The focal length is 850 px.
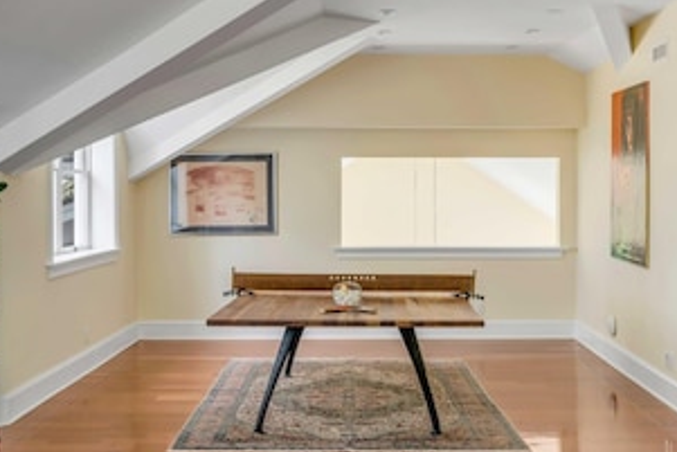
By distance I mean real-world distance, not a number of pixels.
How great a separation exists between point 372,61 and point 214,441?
3958 millimetres

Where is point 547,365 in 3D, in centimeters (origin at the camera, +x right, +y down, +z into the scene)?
(160, 106, 651)

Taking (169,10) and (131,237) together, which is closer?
(169,10)

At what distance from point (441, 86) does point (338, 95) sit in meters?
0.92

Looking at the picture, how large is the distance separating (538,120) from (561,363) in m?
2.16

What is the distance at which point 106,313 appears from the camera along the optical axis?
6829 millimetres

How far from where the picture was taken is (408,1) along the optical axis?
509cm

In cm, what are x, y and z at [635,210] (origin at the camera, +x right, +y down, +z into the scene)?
(208, -11, 589)

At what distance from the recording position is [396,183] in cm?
785

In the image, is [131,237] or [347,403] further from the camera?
[131,237]

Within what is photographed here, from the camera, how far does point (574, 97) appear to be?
24.2ft

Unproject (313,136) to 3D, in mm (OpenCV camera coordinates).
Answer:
(-223, -826, 7731)

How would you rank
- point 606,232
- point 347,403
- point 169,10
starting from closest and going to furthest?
point 169,10, point 347,403, point 606,232

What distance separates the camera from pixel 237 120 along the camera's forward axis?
7.36 meters

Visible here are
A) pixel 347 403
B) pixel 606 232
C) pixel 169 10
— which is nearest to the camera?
pixel 169 10

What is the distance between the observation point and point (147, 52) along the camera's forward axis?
4384 millimetres

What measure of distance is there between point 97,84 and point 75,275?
6.51 feet

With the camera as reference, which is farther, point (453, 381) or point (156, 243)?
point (156, 243)

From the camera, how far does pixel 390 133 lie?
7.73 m

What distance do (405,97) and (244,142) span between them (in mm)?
1528

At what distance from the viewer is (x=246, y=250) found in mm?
7778

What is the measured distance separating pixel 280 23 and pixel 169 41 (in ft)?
3.10

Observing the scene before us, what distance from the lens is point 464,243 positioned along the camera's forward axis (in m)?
7.86
